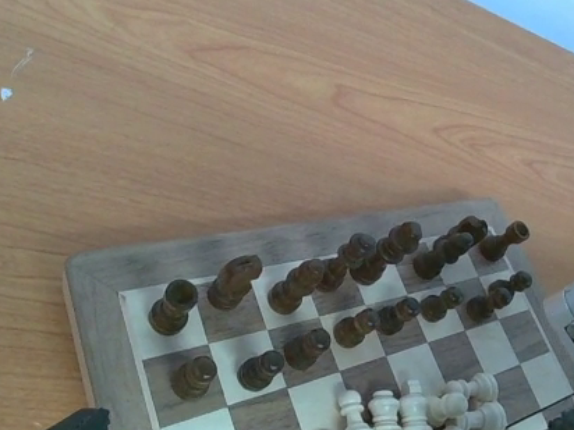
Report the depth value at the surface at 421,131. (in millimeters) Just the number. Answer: 425
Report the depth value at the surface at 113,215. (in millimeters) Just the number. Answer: 293
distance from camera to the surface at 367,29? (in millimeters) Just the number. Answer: 460
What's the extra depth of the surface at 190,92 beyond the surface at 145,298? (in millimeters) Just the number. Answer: 101
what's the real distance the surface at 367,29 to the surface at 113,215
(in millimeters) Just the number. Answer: 277
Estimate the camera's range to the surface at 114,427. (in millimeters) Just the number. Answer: 220
